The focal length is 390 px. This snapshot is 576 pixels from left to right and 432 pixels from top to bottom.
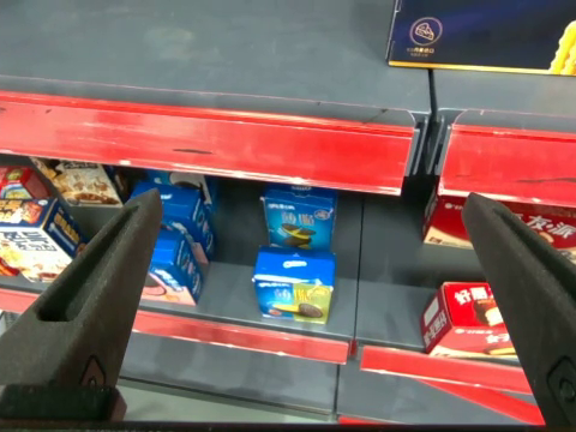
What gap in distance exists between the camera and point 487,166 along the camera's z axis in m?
0.220

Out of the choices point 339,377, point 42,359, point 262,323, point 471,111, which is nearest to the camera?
point 42,359

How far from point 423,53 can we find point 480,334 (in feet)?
1.229

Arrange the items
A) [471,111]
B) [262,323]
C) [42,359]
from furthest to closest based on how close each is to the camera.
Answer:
[262,323] > [471,111] > [42,359]

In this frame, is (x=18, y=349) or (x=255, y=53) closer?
(x=18, y=349)

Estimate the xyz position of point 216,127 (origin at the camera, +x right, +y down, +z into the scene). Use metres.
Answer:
(-0.042, -0.052, 0.231)

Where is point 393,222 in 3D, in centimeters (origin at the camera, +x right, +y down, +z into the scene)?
(17.3, 1.1, 65.0)

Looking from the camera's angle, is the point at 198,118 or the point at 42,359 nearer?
the point at 42,359

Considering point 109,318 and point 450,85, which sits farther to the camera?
point 450,85

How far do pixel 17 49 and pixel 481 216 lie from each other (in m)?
0.300

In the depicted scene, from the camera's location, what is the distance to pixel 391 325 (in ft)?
1.847

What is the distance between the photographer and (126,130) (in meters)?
0.242

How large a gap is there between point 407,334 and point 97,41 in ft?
1.657

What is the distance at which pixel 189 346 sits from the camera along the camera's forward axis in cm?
81.7

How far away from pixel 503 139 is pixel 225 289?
18.06 inches

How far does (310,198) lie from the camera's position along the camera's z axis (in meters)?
0.520

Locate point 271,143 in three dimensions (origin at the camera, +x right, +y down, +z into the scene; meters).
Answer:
(-0.010, -0.043, 0.231)

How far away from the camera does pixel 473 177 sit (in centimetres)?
22.7

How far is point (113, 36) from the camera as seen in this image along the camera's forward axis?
26.6cm

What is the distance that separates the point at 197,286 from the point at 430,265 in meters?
0.353

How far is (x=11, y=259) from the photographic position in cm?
54.3

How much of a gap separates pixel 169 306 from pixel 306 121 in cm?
43.6

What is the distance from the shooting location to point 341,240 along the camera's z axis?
2.096 feet
